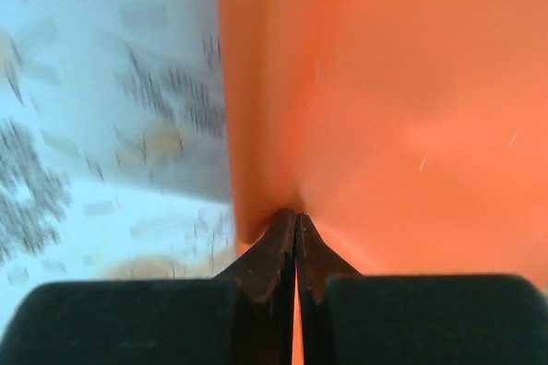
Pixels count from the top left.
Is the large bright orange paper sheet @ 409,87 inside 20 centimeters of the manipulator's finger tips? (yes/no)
yes
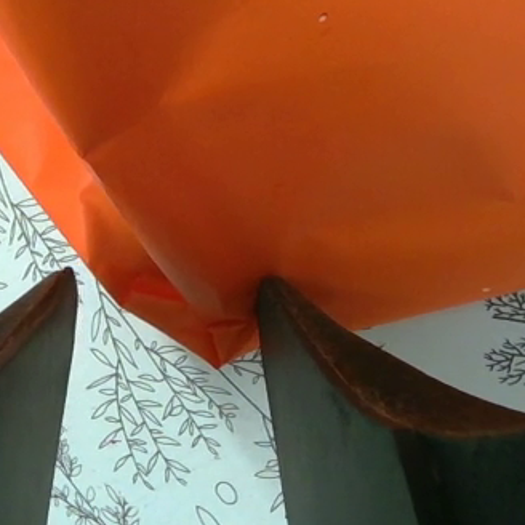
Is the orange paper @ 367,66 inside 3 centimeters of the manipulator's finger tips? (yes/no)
no
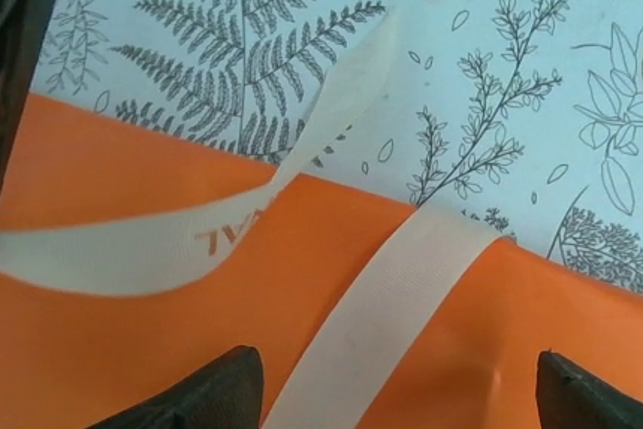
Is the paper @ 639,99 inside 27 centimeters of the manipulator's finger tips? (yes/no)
yes
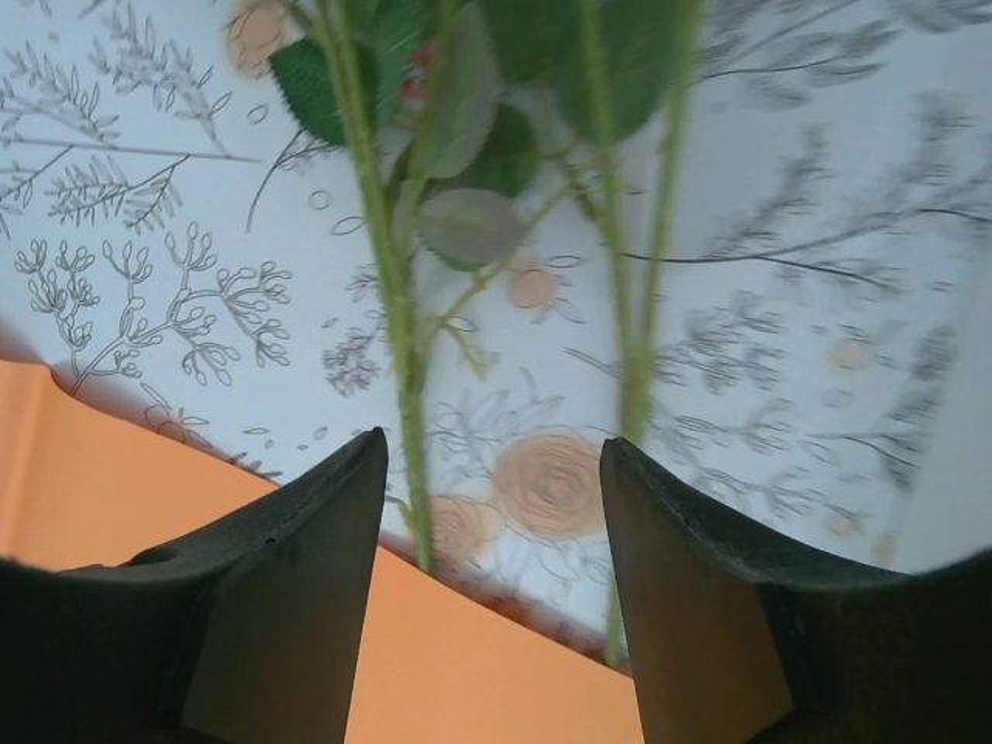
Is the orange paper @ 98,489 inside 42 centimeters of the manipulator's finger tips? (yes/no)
yes
